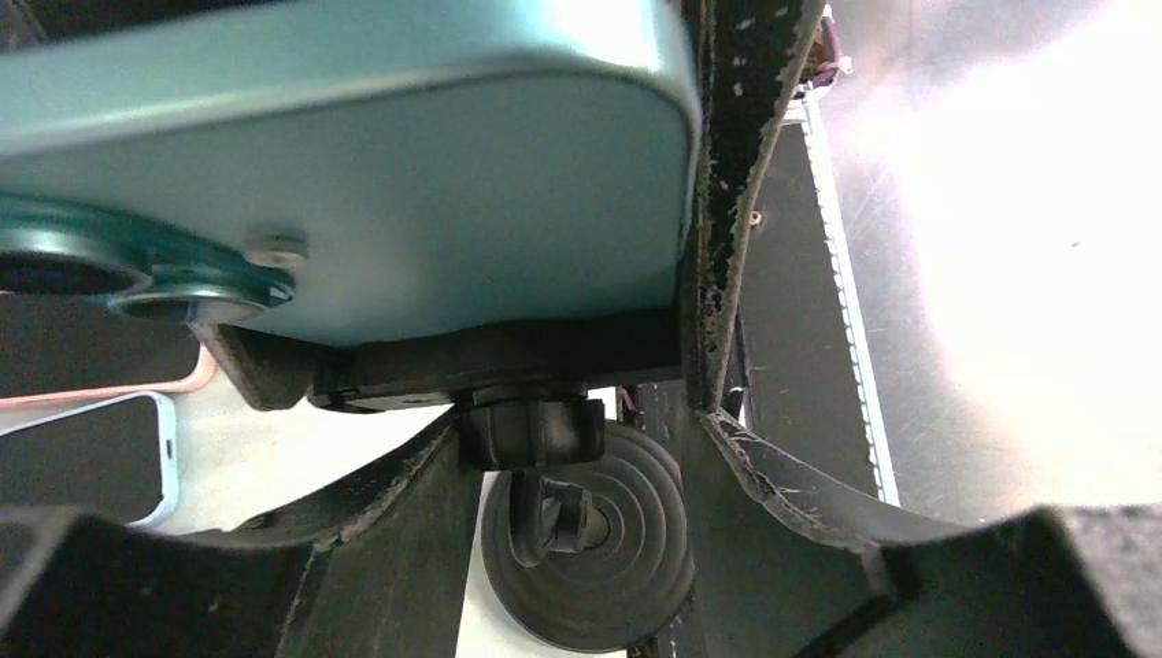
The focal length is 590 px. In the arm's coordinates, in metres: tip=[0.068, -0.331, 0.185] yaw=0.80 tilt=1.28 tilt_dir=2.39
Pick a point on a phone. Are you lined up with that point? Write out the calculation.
Phone: at (91, 458)
Spot straight below the gripper: (575, 400)
Error right in the picture ≈ -0.280 m
Error up in the picture ≈ 0.018 m (measured in the arm's xy plane; from this camera angle, the point appears below the landing spot)
Picture right, in the arm's axes = (cos(yaw), sin(yaw)) = (cos(0.80), sin(0.80)) = (0.697, 0.717)
Picture up, in the arm's axes = (-sin(yaw), cos(yaw)) = (-0.717, 0.697)
Move = error right · picture right + error up · picture up = -0.280 · (0.697, 0.717) + 0.018 · (-0.717, 0.697) = (-0.208, -0.188) m
Goal = tip + move = (0.068, -0.331) + (-0.208, -0.188) = (-0.140, -0.519) m
Distance to move = √((-0.208)² + (-0.188)²) = 0.280 m
Lined up (within 0.02 m)? 0.280 ≥ 0.02, so no
